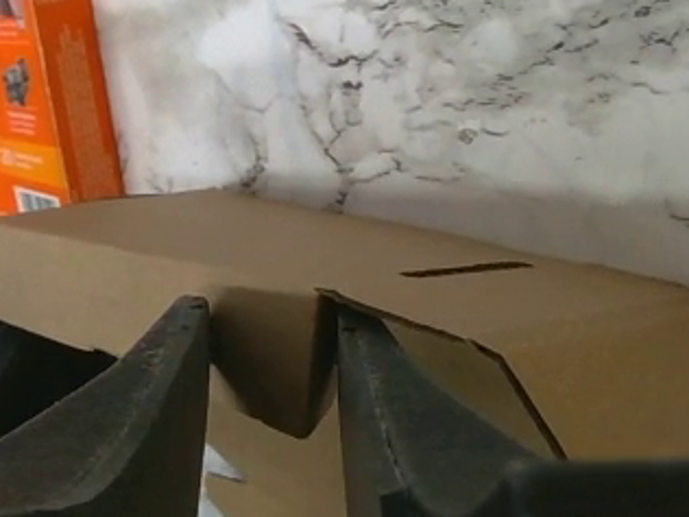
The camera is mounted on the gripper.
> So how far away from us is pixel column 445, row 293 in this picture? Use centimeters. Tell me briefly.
Along the camera's viewing axis, pixel column 445, row 293 is 15.2 centimeters out.
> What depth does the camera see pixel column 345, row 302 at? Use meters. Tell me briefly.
In camera coordinates, pixel column 345, row 302 has a depth of 0.143 meters.
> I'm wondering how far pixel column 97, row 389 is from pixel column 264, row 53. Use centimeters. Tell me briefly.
A string stretched from pixel column 264, row 53 to pixel column 97, row 389 would measure 15.9 centimeters.
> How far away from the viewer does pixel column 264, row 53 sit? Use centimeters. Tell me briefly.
Seen from the camera, pixel column 264, row 53 lies at a depth of 24.2 centimeters.
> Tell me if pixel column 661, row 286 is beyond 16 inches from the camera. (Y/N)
N
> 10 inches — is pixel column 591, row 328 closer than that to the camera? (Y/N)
Y
